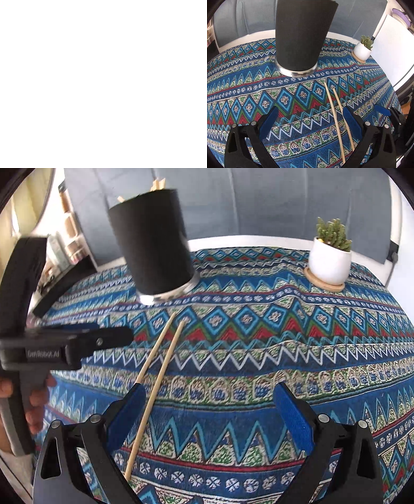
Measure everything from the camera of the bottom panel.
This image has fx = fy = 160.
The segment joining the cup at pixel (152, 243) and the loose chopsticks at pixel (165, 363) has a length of 153 millimetres.
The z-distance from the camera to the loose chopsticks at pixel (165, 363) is 162 millimetres.
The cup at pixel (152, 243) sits 177 millimetres from the camera.
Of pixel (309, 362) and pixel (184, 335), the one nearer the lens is pixel (309, 362).
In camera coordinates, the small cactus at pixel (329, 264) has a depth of 178 millimetres.
